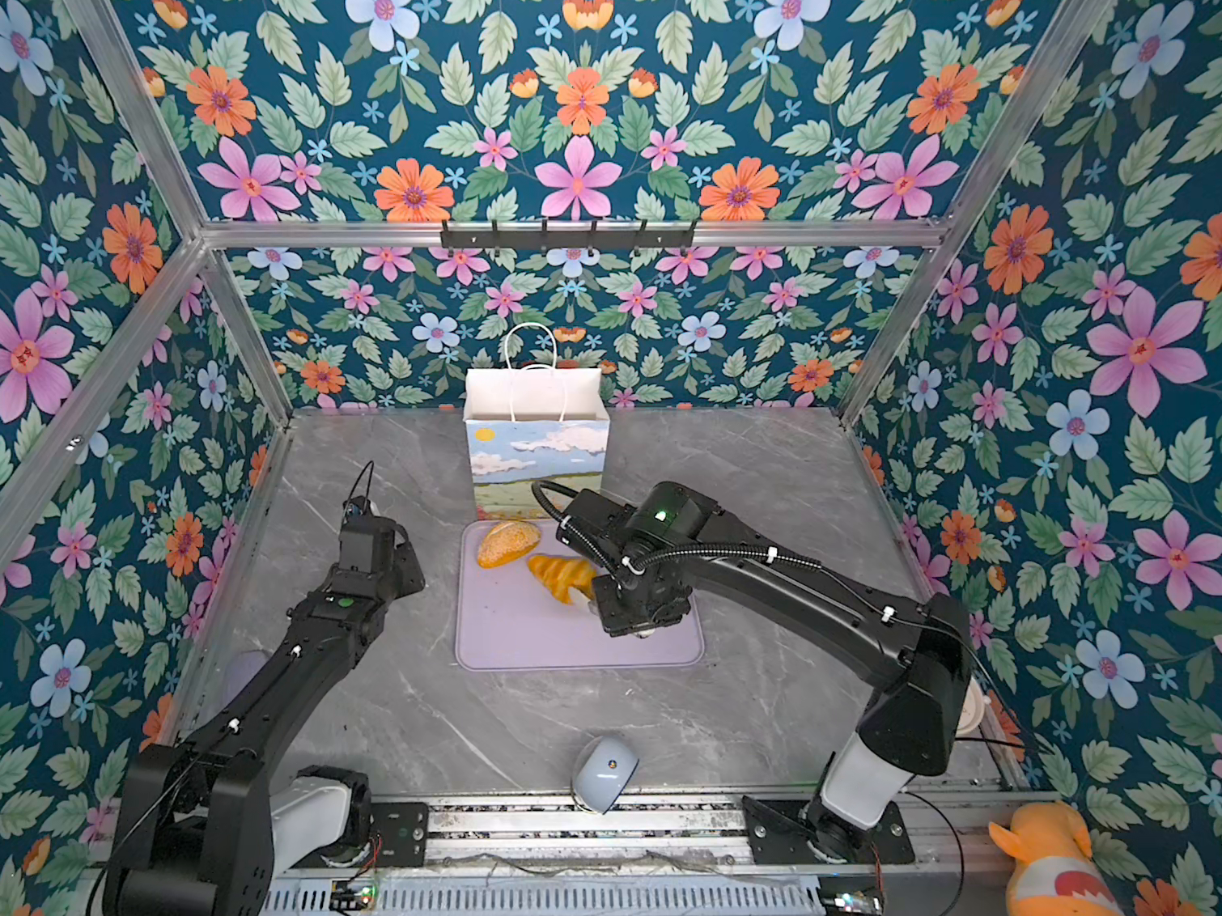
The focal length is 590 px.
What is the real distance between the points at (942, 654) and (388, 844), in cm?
66.9
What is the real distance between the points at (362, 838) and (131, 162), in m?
0.94
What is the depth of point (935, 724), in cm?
42.9
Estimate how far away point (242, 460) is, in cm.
114.4
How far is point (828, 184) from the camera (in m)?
0.90
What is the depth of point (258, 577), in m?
1.00
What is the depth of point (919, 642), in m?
0.44
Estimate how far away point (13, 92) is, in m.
0.65
